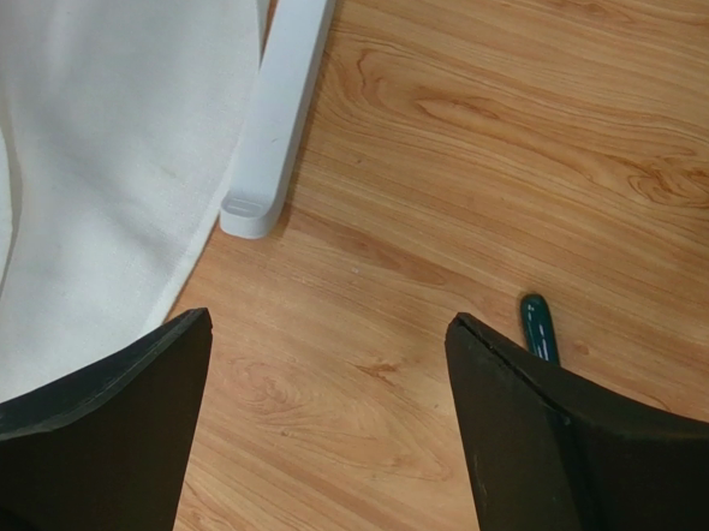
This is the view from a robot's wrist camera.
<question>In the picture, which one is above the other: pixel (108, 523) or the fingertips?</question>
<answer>In the picture, the fingertips are above pixel (108, 523).</answer>
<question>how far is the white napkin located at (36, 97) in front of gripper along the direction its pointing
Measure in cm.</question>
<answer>22.1 cm more.</answer>
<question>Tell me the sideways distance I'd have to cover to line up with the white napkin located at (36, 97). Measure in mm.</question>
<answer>About 194 mm left.</answer>
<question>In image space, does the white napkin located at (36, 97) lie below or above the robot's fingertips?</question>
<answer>The white napkin located at (36, 97) appears above the robot's fingertips in the frame.</answer>
